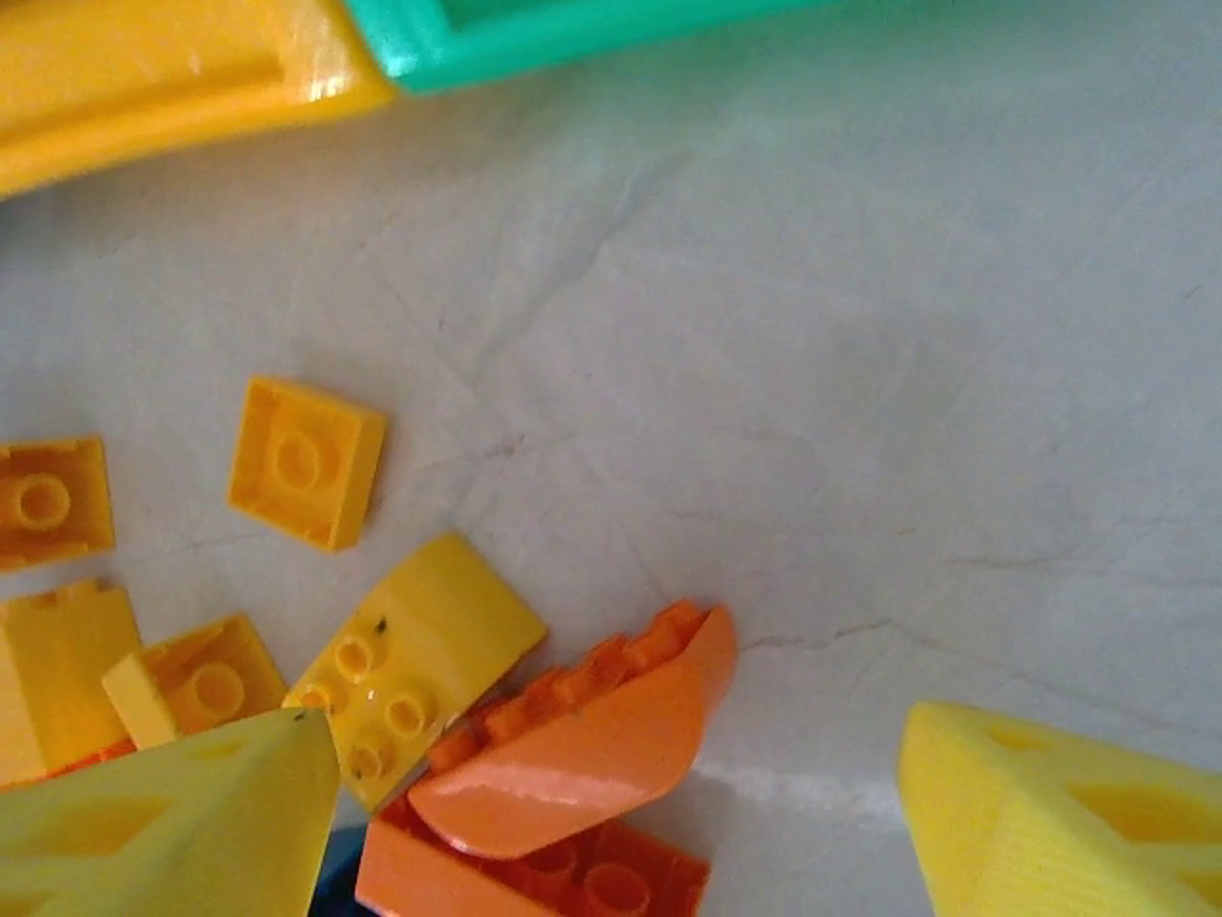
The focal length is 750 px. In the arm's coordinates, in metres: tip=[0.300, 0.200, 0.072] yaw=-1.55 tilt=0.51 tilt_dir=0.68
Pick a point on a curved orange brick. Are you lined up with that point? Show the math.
Curved orange brick: at (573, 736)
Spot straight below the gripper: (673, 666)
Gap right in the picture ≈ -0.017 m
Gap up in the picture ≈ -0.014 m
Picture right, in the arm's axes = (cos(yaw), sin(yaw)) = (cos(-1.55), sin(-1.55)) = (0.021, -1.000)
Picture up, in the arm's axes = (-sin(yaw), cos(yaw)) = (1.000, 0.021)
Move = gap right × picture right + gap up × picture up = -0.017 × (0.021, -1.000) + (-0.014) × (1.000, 0.021) = (-0.014, 0.017) m
Goal = tip + move = (0.300, 0.200) + (-0.014, 0.017) = (0.286, 0.217) m
Distance to move = √((-0.014)² + 0.017²) = 0.022 m
Lined up (within 0.02 m)? 0.022 ≥ 0.02, so no
